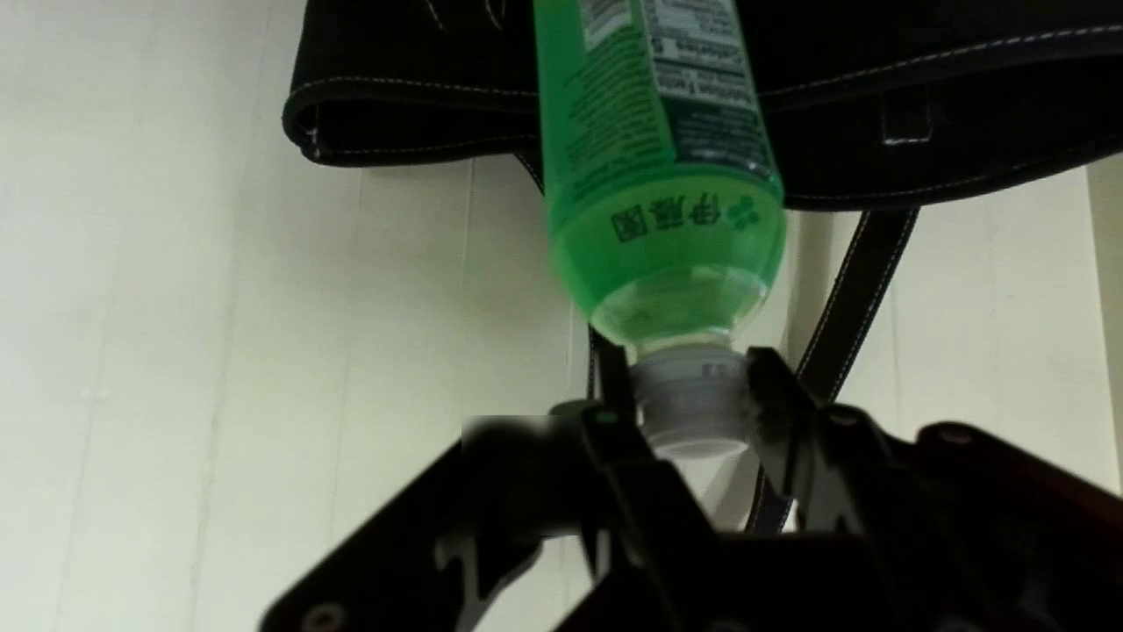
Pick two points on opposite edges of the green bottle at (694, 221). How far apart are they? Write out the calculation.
Physical span ≈ 6.1 cm
Endpoints: (548, 231), (785, 216)
Span in the image = √((785 - 548)² + (231 - 216)²) = 237 px
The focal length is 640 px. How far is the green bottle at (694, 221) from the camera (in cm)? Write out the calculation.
Depth = focal length × physical span / span in the image = 640 × 6.1 / 237 = 16.5 cm
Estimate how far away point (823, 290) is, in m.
0.494
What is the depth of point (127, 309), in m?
0.448
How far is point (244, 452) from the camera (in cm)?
43.9
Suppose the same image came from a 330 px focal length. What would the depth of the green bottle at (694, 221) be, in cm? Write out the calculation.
Depth = focal length × physical span / span in the image = 330 × 6.1 / 237 = 8.5 cm
